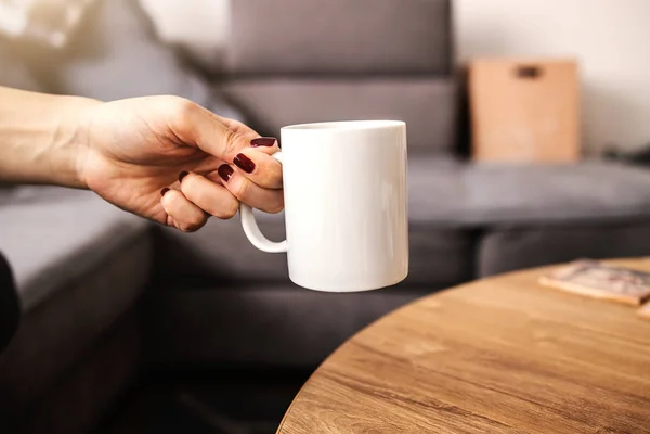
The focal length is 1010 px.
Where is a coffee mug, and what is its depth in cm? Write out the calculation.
Position in the image: (341, 205)
Edges: (337, 290), (348, 120)
Apparent size = sqrt((348 - 337)**2 + (290 - 120)**2) = 170 px
Real size ~ 10.9 cm
Distance from the camera = focal length * real size / apparent size = 1010 * 10.9 / 170 = 64.8 cm
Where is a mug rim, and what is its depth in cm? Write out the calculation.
Position in the image: (345, 125)
Edges: (281, 128), (405, 123)
Apparent size = sqrt((405 - 281)**2 + (128 - 123)**2) = 124 px
Real size ~ 8.5 cm
Distance from the camera = focal length * real size / apparent size = 1010 * 8.5 / 124 = 69.2 cm
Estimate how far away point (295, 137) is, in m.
0.645
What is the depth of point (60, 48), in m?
0.923
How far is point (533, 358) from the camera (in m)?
0.820
